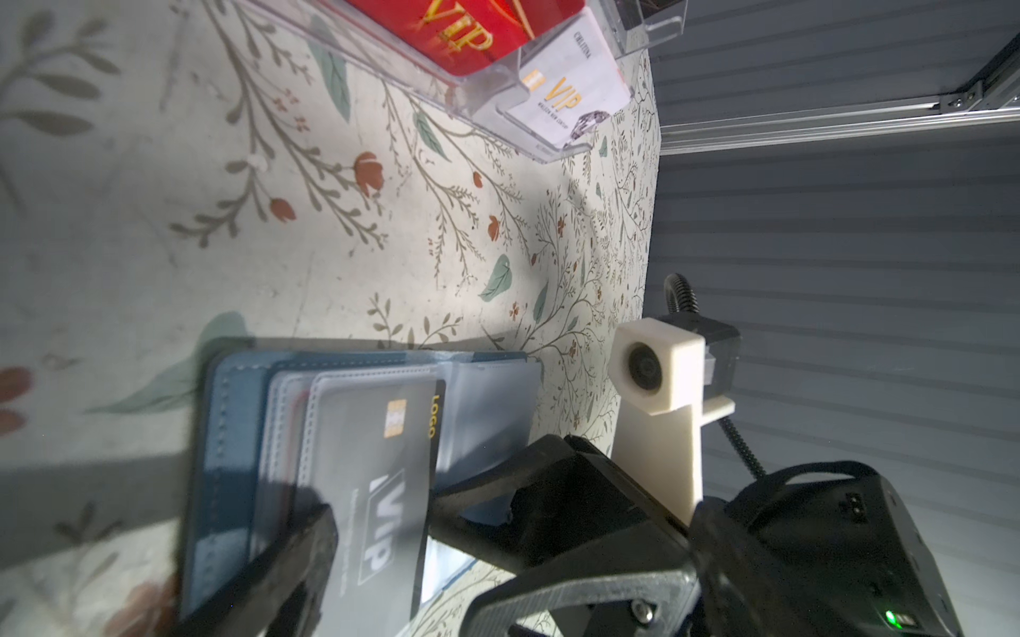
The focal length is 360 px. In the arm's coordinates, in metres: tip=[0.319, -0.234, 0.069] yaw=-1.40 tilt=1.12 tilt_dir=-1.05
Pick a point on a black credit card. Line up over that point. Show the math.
Black credit card: at (380, 468)
Going straight down, the gripper lands at: (382, 479)
Offset right in the image ≈ 0.000 m
Offset up in the image ≈ 0.004 m
Image right, in the arm's axes = (cos(yaw), sin(yaw)) = (cos(-1.40), sin(-1.40)) = (0.170, -0.985)
Image up, in the arm's axes = (-sin(yaw), cos(yaw)) = (0.985, 0.170)
Move = offset right × image right + offset up × image up = 0.000 × (0.170, -0.985) + 0.004 × (0.985, 0.170) = (0.004, 0.001) m
Goal = tip + move = (0.319, -0.234) + (0.004, 0.001) = (0.323, -0.233) m
Length of the move = √(0.004² + 0.001²) = 0.004 m
Already lined up (within 0.02 m)? 0.004 < 0.02, so yes
